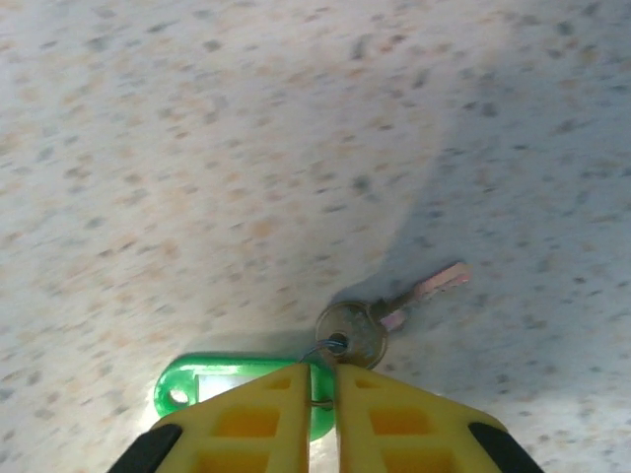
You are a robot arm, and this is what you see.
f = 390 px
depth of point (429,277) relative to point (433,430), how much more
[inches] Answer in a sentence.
Compared with point (433,430), point (429,277) is farther from the lens by 1.2 inches.
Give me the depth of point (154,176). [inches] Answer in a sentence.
Point (154,176) sits 3.7 inches from the camera.
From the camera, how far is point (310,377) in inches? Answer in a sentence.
The depth at point (310,377) is 3.5 inches.
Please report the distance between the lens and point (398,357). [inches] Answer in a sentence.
In camera coordinates, point (398,357) has a depth of 3.9 inches.
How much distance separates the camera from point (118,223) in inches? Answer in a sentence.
The distance between the camera and point (118,223) comes out to 3.8 inches.
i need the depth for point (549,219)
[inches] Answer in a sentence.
From the viewpoint of this photo, point (549,219) is 3.7 inches away.
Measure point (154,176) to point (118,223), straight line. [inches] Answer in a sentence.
Point (118,223) lies at a distance from point (154,176) of about 0.6 inches.
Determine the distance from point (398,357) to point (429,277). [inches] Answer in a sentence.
The straight-line distance between point (398,357) and point (429,277) is 0.9 inches.
